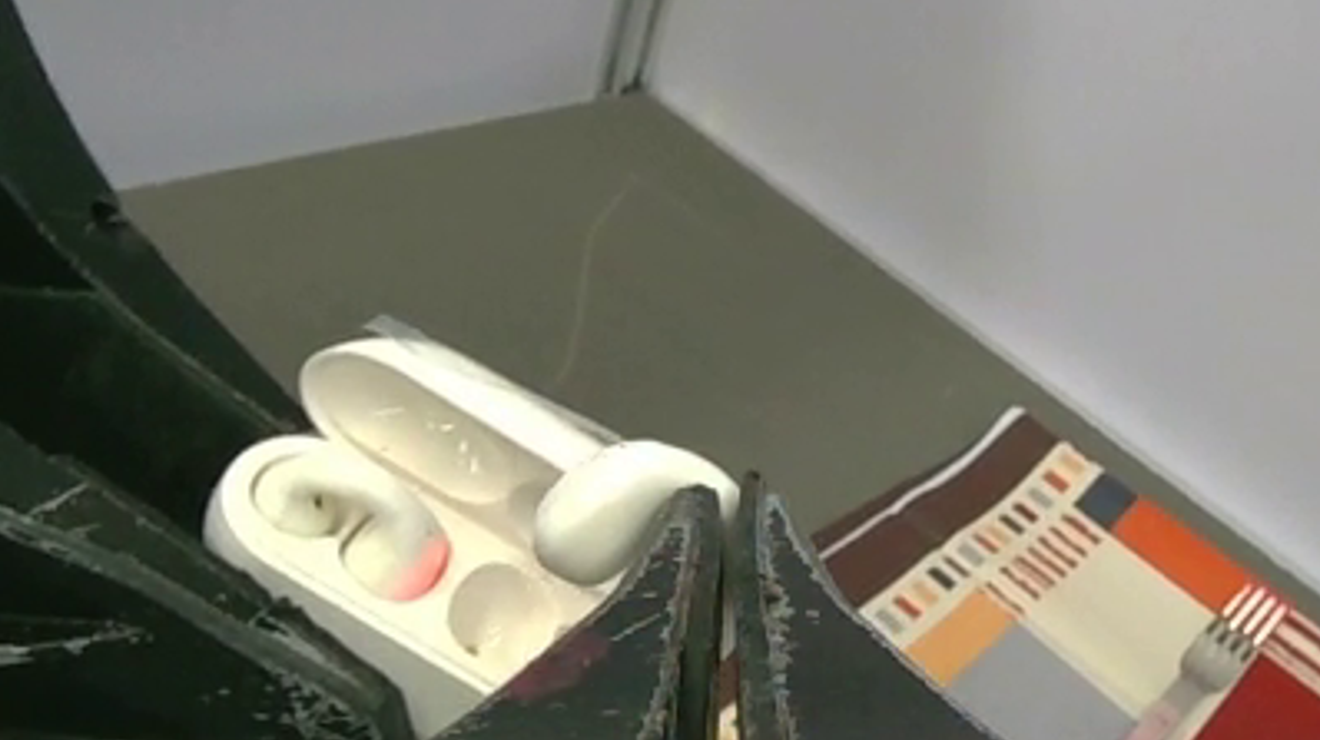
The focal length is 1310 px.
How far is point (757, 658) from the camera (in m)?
0.096
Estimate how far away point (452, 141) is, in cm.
82.3
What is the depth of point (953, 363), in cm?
77.7
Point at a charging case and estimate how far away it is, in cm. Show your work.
Position in the image: (439, 419)
Edge pixels: (323, 626), (529, 397)
Span in the image = sqrt((529 - 323)^2 + (626 - 397)^2) = 308 px
Real span ≈ 4.0 cm
Distance = focal length * real span / span in the image = 1310 * 4.0 / 308 = 17.0 cm
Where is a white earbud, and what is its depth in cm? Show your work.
Position in the image: (592, 525)
Edge pixels: (533, 549), (706, 464)
Span in the image = sqrt((706 - 533)^2 + (549 - 464)^2) = 193 px
Real span ≈ 2.2 cm
Distance = focal length * real span / span in the image = 1310 * 2.2 / 193 = 14.9 cm
